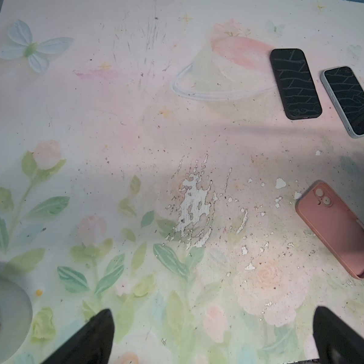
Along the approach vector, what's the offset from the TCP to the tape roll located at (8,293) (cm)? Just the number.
11
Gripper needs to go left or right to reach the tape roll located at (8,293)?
left
